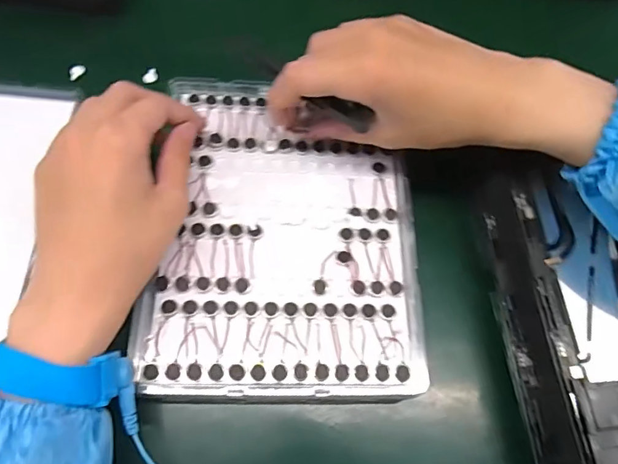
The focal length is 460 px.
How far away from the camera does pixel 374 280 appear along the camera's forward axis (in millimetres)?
293

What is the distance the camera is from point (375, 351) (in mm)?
274

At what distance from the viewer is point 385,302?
286 millimetres

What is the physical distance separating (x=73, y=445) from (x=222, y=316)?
0.323 ft

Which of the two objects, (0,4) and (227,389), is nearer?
(227,389)

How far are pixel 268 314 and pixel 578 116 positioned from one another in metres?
0.207

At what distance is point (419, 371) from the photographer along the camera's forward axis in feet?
0.876

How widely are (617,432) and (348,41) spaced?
0.831 ft

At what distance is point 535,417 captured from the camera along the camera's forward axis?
265 mm

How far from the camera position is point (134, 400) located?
239 mm

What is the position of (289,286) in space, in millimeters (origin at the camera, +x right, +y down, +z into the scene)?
(-12, 34, 285)

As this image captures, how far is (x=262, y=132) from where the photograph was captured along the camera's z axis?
32.7cm

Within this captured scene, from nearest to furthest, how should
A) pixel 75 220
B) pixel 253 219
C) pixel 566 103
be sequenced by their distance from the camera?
pixel 75 220 → pixel 566 103 → pixel 253 219

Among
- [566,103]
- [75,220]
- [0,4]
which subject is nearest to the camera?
[75,220]

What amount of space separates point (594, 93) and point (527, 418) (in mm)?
186

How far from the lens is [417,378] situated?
26.5cm

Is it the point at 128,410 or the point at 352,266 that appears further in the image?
the point at 352,266

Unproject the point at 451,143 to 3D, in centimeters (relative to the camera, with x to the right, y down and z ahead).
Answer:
(8.6, -5.4, 27.9)

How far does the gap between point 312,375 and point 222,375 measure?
0.168 feet

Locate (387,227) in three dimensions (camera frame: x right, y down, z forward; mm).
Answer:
(52, -3, 306)

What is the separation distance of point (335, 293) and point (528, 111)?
6.00 inches

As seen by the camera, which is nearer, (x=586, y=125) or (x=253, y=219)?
(x=586, y=125)

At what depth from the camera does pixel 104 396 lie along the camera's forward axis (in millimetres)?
222
